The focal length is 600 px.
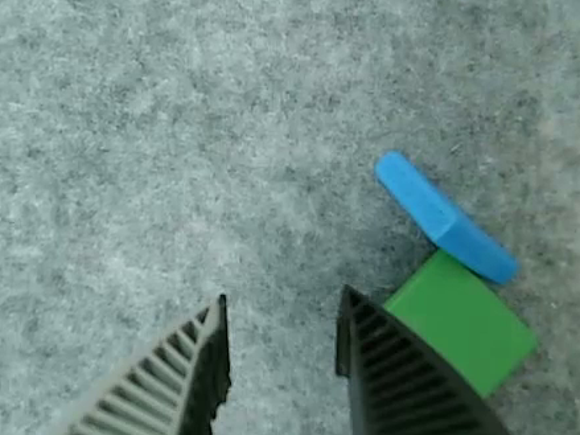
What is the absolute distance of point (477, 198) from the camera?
172 millimetres

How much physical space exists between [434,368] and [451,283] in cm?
5.7

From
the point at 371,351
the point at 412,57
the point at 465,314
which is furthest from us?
the point at 412,57

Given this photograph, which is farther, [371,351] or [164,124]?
[164,124]

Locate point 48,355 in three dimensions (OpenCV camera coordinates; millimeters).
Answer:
(-67, 38, 165)

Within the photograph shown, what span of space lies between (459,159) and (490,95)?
2.1 centimetres

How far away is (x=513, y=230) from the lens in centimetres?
17.1

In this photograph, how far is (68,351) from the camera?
0.17 metres

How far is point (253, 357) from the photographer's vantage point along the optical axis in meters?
0.17

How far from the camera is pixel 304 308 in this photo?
16.7cm

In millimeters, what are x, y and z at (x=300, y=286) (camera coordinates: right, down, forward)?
(3, 19, 168)

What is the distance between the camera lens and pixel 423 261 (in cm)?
16.8

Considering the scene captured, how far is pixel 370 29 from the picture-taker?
0.18m

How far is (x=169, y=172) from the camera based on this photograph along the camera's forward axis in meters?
0.17

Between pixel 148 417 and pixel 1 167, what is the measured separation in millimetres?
107

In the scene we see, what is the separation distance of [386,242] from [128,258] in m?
0.07

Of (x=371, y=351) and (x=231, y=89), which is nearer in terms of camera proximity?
(x=371, y=351)

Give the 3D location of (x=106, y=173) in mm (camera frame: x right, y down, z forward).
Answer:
(-52, -12, 170)

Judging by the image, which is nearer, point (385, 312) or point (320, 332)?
point (385, 312)

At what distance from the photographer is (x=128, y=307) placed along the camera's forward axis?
167mm

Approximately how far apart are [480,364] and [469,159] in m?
0.06

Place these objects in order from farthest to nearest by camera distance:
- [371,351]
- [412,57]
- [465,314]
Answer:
1. [412,57]
2. [465,314]
3. [371,351]

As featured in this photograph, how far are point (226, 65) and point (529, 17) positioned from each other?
9.1cm
